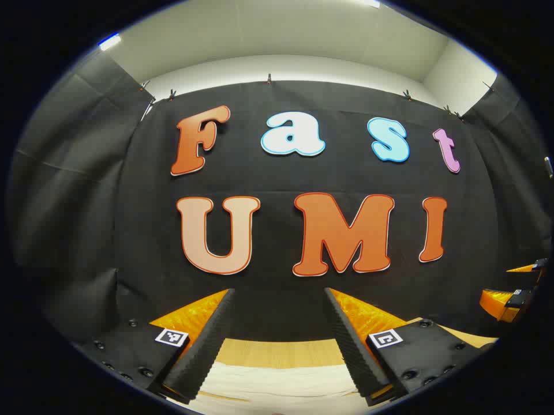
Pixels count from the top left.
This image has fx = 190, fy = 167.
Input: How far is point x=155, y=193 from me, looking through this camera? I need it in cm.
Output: It's roughly 64.3 cm from the lens.
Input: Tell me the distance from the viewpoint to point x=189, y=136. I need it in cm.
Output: Approximately 65.7 cm.
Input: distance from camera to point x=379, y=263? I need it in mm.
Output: 560 mm or so.
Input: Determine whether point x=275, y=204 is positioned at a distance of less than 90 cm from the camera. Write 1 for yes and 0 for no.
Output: 1
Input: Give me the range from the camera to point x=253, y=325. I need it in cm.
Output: Its depth is about 59.0 cm.
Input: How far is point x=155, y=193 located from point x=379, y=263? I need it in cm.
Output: Approximately 91.9 cm.
